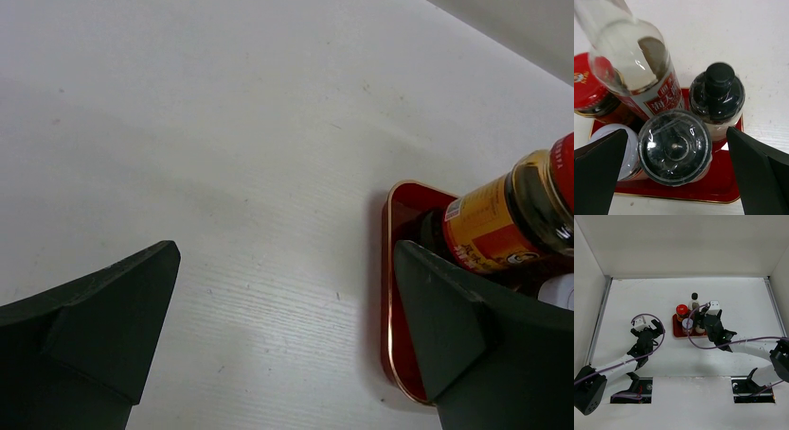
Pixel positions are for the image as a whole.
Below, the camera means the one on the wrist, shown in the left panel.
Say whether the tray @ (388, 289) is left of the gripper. No
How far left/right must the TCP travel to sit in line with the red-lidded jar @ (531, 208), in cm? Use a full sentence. The off-center distance of the red-lidded jar @ (531, 208) from the gripper centerline is 13.7 centimeters right.
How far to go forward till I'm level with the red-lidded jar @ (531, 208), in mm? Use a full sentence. Along where the gripper points, the separation between its tips and the red-lidded jar @ (531, 208) is 49 millimeters.
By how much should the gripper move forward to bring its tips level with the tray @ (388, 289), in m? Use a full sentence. Along the gripper's pointing direction, the tray @ (388, 289) lies ahead of the fingertips by 0.039 meters.
